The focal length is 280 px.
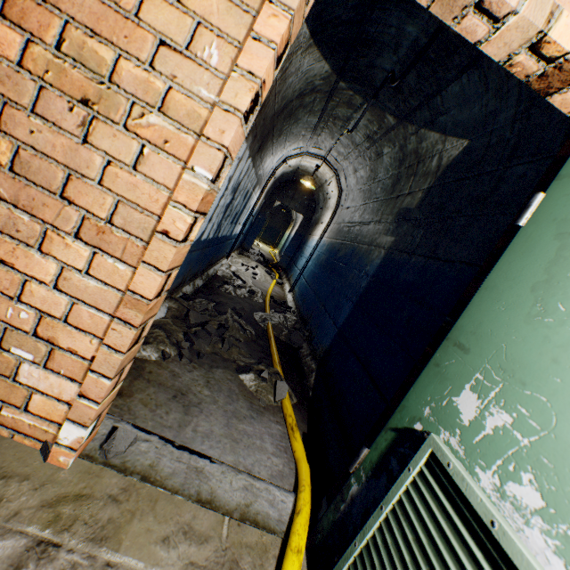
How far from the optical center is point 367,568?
92 cm

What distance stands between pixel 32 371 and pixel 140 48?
3.77 ft

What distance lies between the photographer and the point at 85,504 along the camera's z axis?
1012 mm

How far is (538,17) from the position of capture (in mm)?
870

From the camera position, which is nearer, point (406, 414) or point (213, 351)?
point (406, 414)

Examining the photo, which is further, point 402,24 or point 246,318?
point 246,318

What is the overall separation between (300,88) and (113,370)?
3265 mm

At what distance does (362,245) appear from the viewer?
373 cm

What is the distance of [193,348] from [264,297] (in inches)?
119

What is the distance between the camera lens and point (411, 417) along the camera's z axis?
110 centimetres

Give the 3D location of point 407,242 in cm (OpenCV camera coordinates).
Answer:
(112, -39, 260)

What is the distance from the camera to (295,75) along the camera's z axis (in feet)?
8.71

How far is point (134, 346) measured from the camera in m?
1.10

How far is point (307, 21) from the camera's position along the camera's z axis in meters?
2.00

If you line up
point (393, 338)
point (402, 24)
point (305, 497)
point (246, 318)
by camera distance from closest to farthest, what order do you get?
point (305, 497), point (393, 338), point (402, 24), point (246, 318)

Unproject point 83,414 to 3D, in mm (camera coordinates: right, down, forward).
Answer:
(-740, 476, 1046)

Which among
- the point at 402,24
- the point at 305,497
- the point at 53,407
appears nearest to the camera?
the point at 53,407

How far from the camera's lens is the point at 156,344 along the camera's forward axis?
207 centimetres

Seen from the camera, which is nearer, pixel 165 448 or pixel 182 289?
pixel 165 448

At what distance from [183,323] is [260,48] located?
2.24 metres

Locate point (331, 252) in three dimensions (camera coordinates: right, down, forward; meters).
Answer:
(0.83, -0.57, 5.03)

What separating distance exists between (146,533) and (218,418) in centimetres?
77

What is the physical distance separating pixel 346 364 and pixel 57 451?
2014mm
